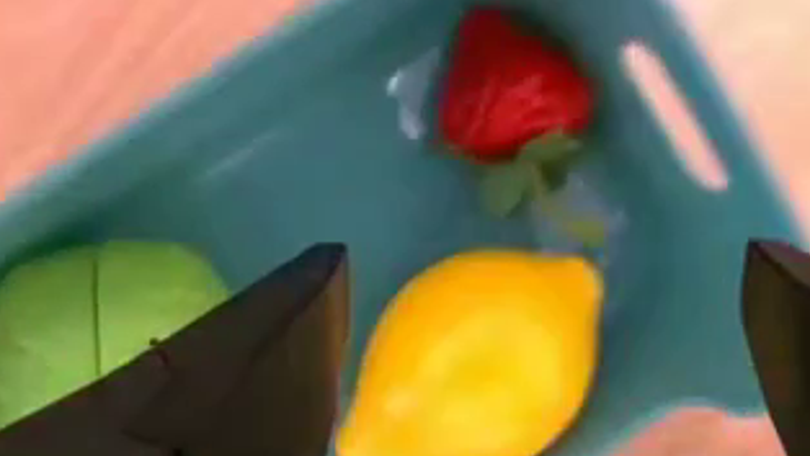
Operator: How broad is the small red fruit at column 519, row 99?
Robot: 31 mm
